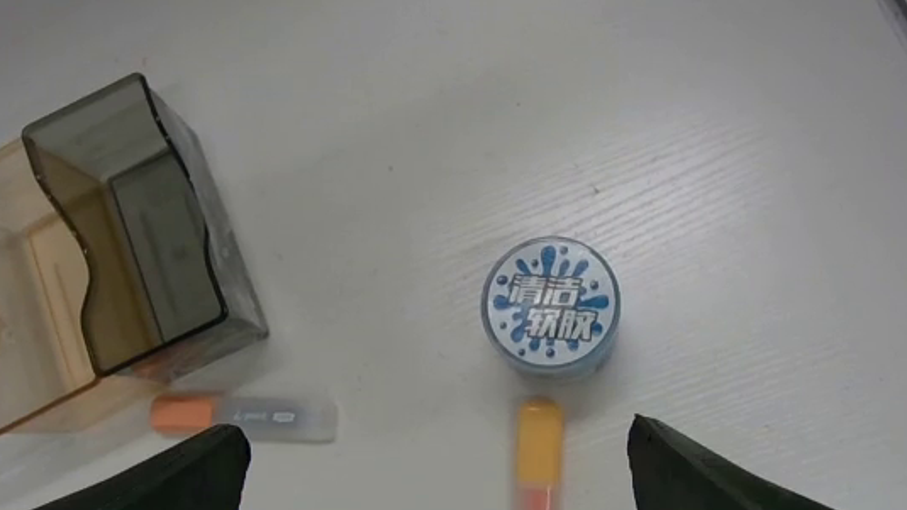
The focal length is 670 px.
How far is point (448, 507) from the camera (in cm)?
37.3
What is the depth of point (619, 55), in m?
0.39
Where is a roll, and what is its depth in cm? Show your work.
Location: (550, 305)
Endpoints: (480, 306), (621, 306)
Apparent size = 621 - 480 = 141 px
Physical size ~ 6.4 cm
Distance = focal length * physical size / apparent size = 670 * 6.4 / 141 = 30.4 cm
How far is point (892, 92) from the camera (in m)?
0.35
